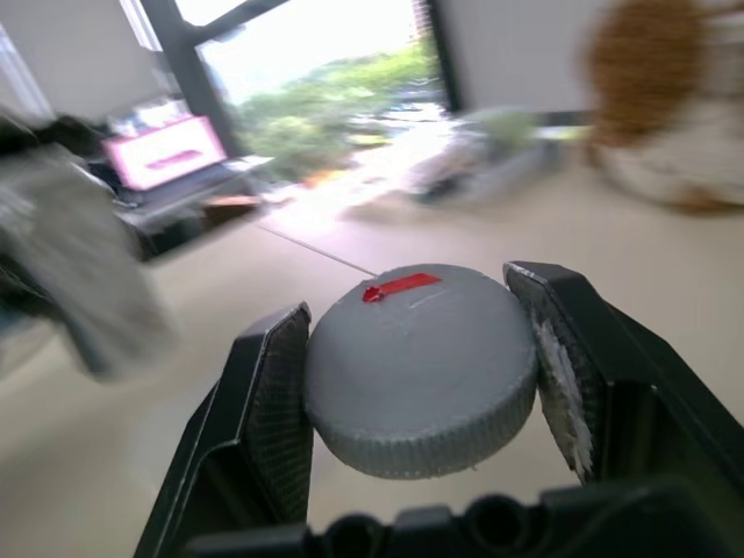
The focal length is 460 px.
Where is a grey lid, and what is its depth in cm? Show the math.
Location: (419, 366)
Edges: (305, 383), (536, 359)
Apparent size = √((536 − 305)² + (383 − 359)²) = 232 px
Actual size ≈ 4.1 cm
Depth = focal length × actual size ÷ apparent size = 460 × 4.1 ÷ 232 = 8.1 cm
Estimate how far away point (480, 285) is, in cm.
9.4
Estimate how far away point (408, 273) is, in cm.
10.4
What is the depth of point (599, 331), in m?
0.064
